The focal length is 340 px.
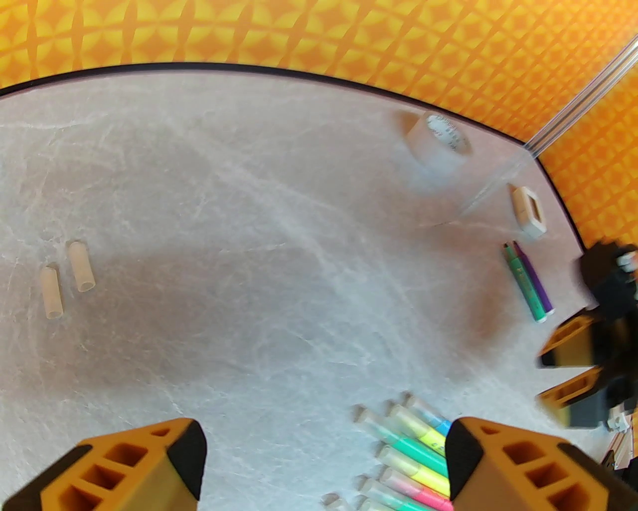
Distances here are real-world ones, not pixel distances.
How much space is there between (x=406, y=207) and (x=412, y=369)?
7.07 inches

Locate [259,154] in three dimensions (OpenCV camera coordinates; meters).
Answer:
(-0.058, -0.114, 0.320)

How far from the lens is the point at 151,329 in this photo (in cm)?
21.5

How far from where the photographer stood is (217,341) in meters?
0.23

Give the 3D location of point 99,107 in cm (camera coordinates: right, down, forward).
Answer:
(-24.2, -17.9, 27.3)

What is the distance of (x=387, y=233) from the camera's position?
0.34 meters

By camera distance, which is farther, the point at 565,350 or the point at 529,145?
the point at 529,145

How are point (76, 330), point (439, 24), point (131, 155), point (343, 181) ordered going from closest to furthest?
point (76, 330), point (131, 155), point (343, 181), point (439, 24)

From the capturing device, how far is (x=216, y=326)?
23.5 cm

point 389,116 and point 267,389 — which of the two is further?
point 389,116

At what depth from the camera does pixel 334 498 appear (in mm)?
206

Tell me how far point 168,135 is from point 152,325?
191 millimetres

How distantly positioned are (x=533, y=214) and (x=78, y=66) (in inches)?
28.35

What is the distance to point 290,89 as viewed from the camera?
391 mm

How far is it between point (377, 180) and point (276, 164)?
0.12 metres

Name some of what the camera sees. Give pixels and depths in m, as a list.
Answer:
- tape roll [439,141]: 0.384 m
- purple pen [539,284]: 0.395 m

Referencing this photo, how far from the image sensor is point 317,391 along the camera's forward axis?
24.2 centimetres

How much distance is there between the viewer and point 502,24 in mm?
366
